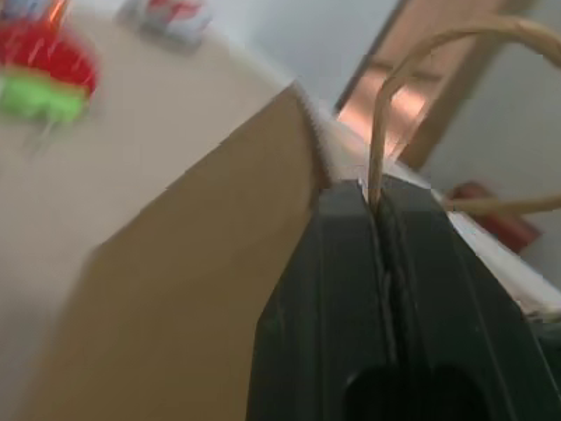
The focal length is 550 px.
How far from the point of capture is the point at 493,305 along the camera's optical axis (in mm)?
64

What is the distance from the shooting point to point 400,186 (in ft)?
0.281

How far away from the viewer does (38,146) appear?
0.397 meters

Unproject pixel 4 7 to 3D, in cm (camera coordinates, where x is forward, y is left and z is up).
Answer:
(45.8, 22.9, 17.0)

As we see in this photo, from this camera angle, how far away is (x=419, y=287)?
0.064m

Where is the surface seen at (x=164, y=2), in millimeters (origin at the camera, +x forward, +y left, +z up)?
(690, 147, 267)

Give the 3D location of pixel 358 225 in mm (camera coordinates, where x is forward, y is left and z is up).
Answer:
(74, -11, -2)

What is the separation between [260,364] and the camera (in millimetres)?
64

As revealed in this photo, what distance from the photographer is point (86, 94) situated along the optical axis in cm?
44.2

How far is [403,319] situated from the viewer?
6.3 cm

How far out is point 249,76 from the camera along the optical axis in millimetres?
796

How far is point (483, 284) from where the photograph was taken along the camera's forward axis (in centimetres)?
6.7
